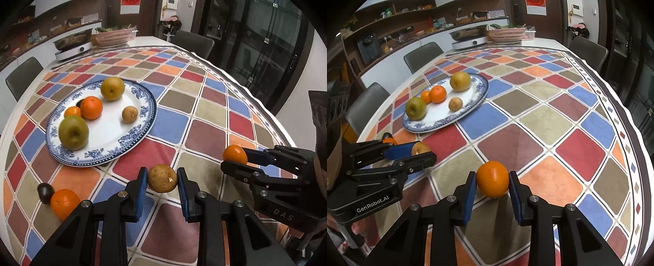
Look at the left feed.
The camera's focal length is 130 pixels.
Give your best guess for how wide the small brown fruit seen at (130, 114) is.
Maybe 2.5 centimeters.
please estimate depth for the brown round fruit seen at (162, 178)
I'd say 10.4 centimeters.
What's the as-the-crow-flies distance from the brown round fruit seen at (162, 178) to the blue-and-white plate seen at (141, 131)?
Around 9.1 centimeters, point to point.
